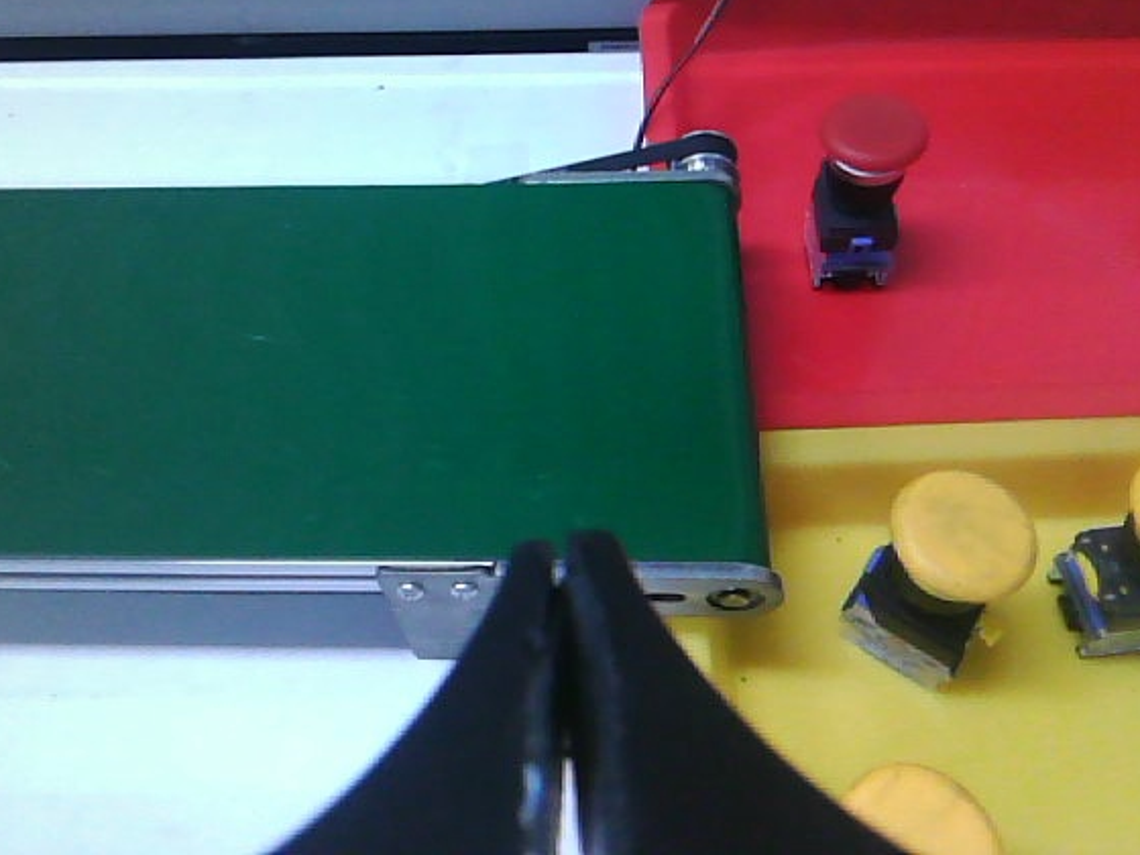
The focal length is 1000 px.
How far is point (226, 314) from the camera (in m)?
0.338
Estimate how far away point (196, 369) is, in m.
0.326
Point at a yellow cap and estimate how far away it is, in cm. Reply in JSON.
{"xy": [961, 534], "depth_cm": 26.7}
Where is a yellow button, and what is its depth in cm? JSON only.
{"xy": [908, 803], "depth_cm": 23.2}
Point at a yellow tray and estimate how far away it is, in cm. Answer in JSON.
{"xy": [1084, 754], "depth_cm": 30.3}
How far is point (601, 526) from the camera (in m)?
0.285
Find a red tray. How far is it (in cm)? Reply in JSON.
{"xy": [1047, 294], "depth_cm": 40.3}
